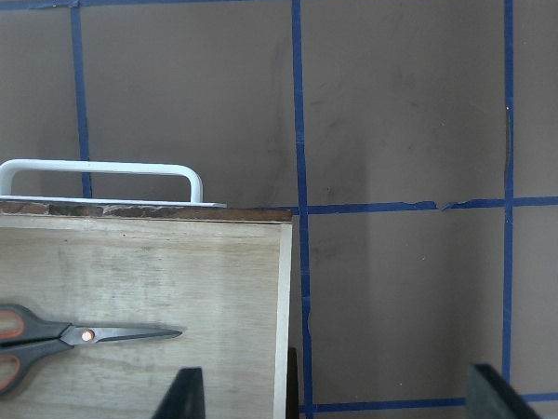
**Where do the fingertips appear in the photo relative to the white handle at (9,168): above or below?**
Below

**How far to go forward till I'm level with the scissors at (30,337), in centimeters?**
20 centimeters

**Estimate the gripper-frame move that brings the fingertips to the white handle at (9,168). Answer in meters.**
Left: 0.25 meters / up: 0.08 meters / forward: 0.19 meters

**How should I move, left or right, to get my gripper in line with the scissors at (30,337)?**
Left

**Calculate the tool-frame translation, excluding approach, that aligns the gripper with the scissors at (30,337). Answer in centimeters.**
Left: 24 centimeters / down: 6 centimeters

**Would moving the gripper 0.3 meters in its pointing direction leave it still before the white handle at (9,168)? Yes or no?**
No

